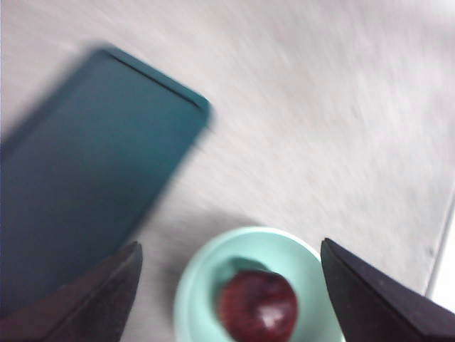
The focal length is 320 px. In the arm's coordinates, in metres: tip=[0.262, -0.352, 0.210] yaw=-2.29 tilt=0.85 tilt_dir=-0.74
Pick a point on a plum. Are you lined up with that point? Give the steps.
Plum: at (257, 307)
Where the gripper would land, going straight down: (229, 296)
Gap right in the image: about 0.020 m
Gap up in the image: about -0.009 m
Image right, in the arm's axes = (cos(yaw), sin(yaw)) = (cos(-2.29), sin(-2.29)) = (-0.659, -0.752)
Image up, in the arm's axes = (-sin(yaw), cos(yaw)) = (0.752, -0.659)
Move = gap right * image right + gap up * image up = 0.020 * (-0.659, -0.752) + (-0.009) * (0.752, -0.659) = (-0.020, -0.009) m
New position = tip + move = (0.262, -0.352) + (-0.020, -0.009) = (0.242, -0.361) m
Length of the move = sqrt((-0.020)^2 + (-0.009)^2) = 0.022 m
Lined up (within 0.02 m)? 0.022 >= 0.02, so no
